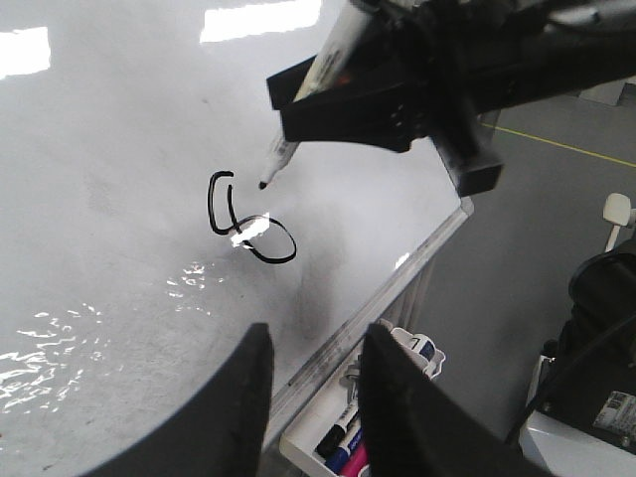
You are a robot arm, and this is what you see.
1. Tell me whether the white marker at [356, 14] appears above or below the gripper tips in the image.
above
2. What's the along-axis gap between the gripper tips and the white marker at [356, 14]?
15.2 centimetres
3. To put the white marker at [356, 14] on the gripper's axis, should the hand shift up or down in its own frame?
up
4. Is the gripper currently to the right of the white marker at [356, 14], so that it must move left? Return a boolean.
false
